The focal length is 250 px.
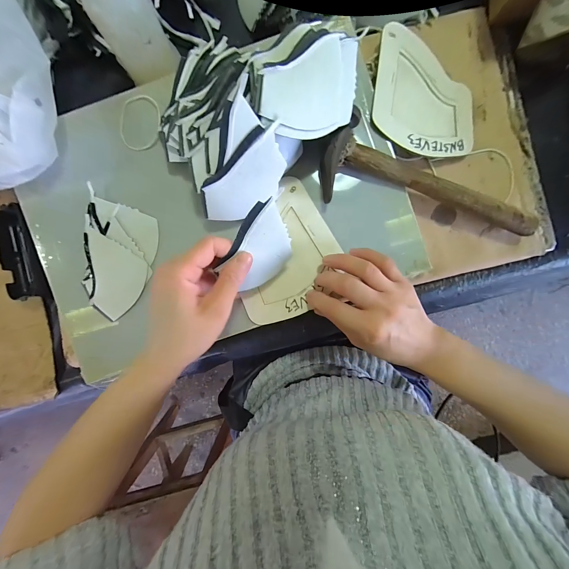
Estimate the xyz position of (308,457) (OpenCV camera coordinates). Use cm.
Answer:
(1.7, 12.5, 18.0)

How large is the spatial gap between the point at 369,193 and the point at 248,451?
0.881 ft

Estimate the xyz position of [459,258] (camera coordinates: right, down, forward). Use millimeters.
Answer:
(205, -31, 293)

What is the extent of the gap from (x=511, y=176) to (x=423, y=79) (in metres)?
0.148

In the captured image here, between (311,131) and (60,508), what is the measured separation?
387 millimetres

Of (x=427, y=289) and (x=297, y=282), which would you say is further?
(x=427, y=289)

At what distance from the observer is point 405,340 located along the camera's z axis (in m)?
0.229

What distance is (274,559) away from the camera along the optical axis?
142 mm

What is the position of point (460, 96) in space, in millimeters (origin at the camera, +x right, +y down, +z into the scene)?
(197, -210, 280)

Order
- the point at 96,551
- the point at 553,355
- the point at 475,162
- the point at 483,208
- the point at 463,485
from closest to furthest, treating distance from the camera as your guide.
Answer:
the point at 463,485
the point at 96,551
the point at 483,208
the point at 475,162
the point at 553,355

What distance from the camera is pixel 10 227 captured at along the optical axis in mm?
305

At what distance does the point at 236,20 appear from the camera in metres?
0.308

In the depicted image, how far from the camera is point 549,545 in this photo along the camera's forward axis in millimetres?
136

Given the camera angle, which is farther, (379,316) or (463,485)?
(379,316)

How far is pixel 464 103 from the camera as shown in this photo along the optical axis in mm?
280

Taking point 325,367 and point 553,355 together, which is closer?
point 325,367

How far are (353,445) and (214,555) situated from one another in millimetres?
107

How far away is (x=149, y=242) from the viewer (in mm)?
273

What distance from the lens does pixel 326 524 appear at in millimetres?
153

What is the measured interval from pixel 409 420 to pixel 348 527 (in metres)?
0.085

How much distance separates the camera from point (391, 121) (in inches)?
10.50

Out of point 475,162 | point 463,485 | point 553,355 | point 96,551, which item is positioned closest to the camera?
point 463,485

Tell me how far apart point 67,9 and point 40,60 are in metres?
0.086
